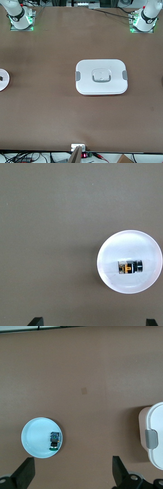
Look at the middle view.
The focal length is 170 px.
To aim at the plate at (129, 243), where should the TCP go, across and up or down?
A. right 7 cm, up 7 cm
B. left 7 cm, down 7 cm
C. left 7 cm, up 7 cm
D. right 7 cm, down 7 cm
A
To aim at the switch at (130, 267), where should the TCP go, across and up or down?
A. left 7 cm, up 0 cm
B. right 7 cm, up 0 cm
B
how much further forward from the gripper tips to the plate at (129, 243)
A. 33 cm
B. 50 cm
C. 76 cm
A
Estimate how far from the lens the switch at (130, 267) is.
A. 47 cm
B. 23 cm
A
